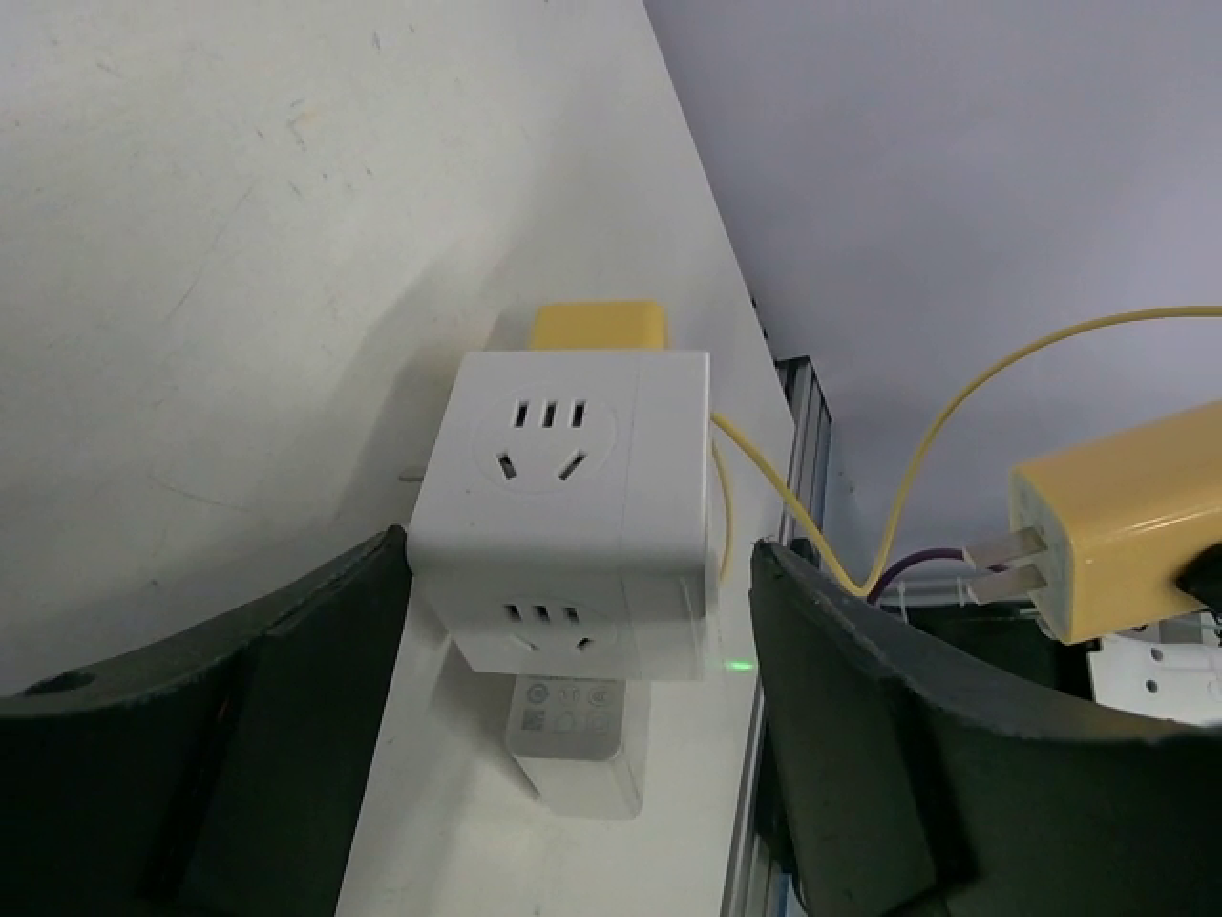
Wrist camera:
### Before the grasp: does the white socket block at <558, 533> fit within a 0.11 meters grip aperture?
Yep.

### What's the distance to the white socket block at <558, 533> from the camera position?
About 0.140 meters.

